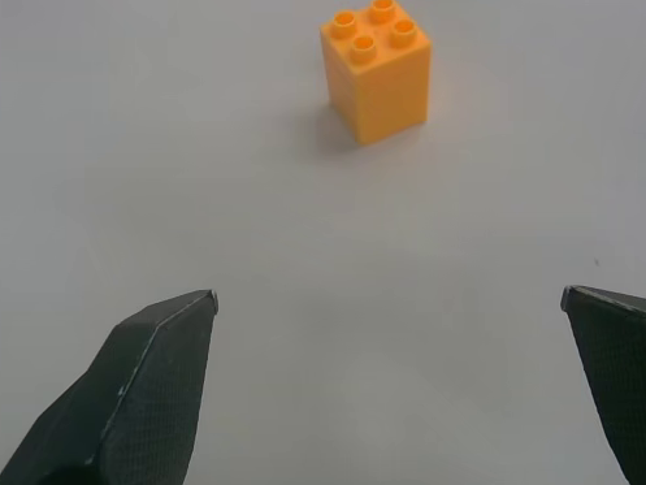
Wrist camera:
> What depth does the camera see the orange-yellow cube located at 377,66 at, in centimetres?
I'd estimate 18.5 cm.
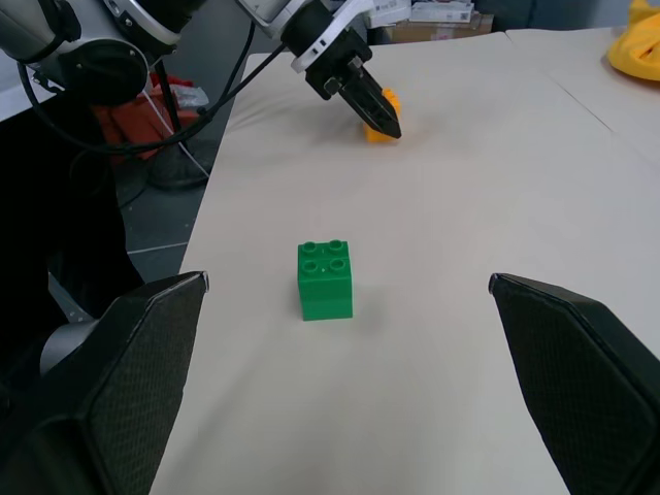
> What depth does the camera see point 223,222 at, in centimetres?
I'd estimate 32.2 cm.
